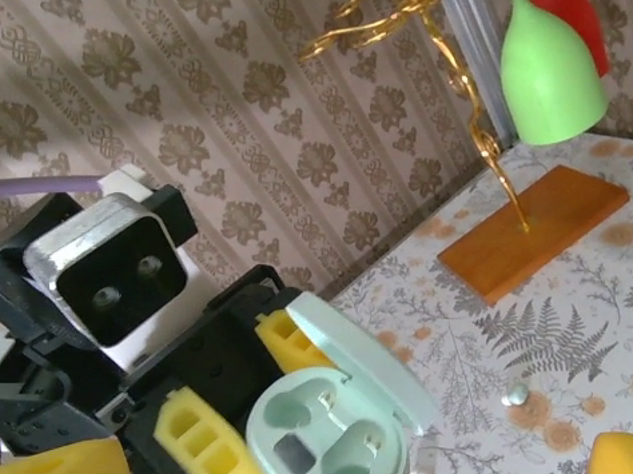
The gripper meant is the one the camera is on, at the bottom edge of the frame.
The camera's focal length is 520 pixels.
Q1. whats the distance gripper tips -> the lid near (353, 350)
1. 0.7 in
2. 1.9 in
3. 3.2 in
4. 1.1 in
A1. 2

